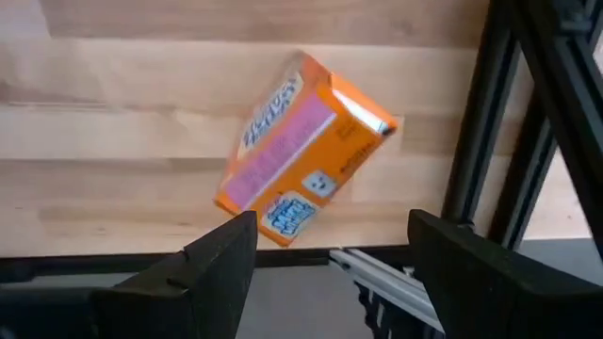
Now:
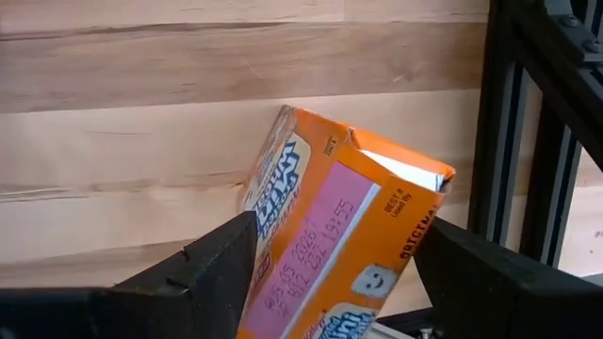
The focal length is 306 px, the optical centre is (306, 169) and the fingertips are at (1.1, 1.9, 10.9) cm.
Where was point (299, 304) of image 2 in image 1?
[264, 184]
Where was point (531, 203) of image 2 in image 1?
[513, 165]
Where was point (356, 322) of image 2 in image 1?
[300, 209]
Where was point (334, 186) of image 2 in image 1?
[309, 110]
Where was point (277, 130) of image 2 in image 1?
[287, 69]
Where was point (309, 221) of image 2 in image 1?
[287, 131]
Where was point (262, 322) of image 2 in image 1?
[237, 191]
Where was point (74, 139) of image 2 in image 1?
[117, 65]
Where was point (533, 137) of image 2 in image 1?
[524, 102]
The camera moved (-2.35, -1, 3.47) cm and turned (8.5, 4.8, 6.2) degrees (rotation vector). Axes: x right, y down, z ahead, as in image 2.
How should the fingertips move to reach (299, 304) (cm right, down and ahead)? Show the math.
Match in image 1: (264, 184)
Lens distortion: small
Corrected for the turn = (264, 184) rotated by (-8.5, -4.8, -6.2) degrees = (241, 237)
Shift in y = 237 − 304 = -67 px
Pixels from centre = 237 − 169 = 68 px
Depth = (focal length × move down − pixels from centre × move ahead) ÷ shift = (306 × (-1) − 68 × 3.47) ÷ (-67) = (-306 − 235.96) ÷ (-67) = -541.96 ÷ (-67) = 8.1 cm
Right of the camera = (x − centre x) × depth ÷ focal length = (299 − 306) × 8.1 ÷ 306 = -0.2 cm
Down from the camera = (y − centre y) × depth ÷ focal length = (304 − 169) × 8.1 ÷ 306 = 3.6 cm
Offset = (right, down, depth) − fingertips = (-0.2, 3.6, 8.1) − (1.1, 1.9, 10.9) = (-1.3, 1.7, -2.8) cm
Between the fingers? maybe
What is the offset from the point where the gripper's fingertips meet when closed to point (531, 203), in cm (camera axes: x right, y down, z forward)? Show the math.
Match in image 1: (513, 165)
Lens distortion: small
Corrected for the turn = (513, 165) rotated by (-8.5, -4.8, -6.2) degrees = (479, 190)
Shift in x = 479 − 531 = -52 px
Pixels from centre = 479 − 306 = 173 px
Depth = (focal length × move right − pixels from centre × move ahead) ÷ shift = (306 × (-2.35) − 173 × 3.47) ÷ (-52) = (-719.1 − 600.31) ÷ (-52) = -1319.41 ÷ (-52) = 25.4 cm
Right of the camera ≈ 18.9 cm
Down from the camera ≈ 2.9 cm
Offset = (right, down, depth) − fingertips = (18.9, 2.9, 25.4) − (1.1, 1.9, 10.9) = (17.8, 1.0, 14.5) cm
Between the fingers? no
